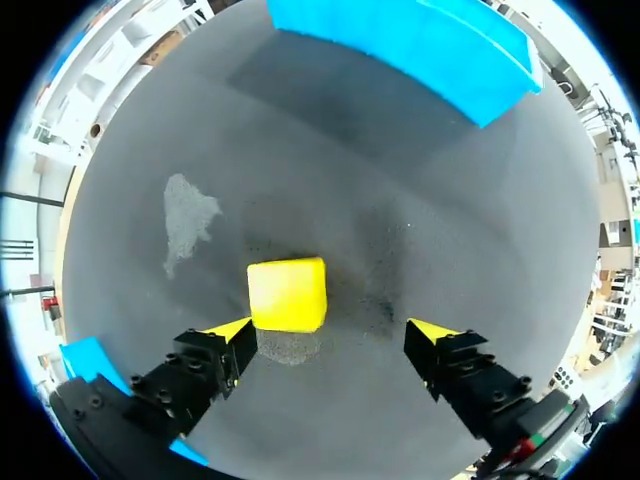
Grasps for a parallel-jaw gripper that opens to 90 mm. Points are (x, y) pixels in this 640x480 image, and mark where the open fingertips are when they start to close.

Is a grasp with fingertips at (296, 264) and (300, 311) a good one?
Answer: No

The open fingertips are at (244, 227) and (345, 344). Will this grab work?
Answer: Yes

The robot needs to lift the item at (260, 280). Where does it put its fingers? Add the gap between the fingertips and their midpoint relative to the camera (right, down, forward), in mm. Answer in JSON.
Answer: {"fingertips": [[245, 289], [343, 286]], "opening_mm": 54, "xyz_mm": [-20, 24, 108]}

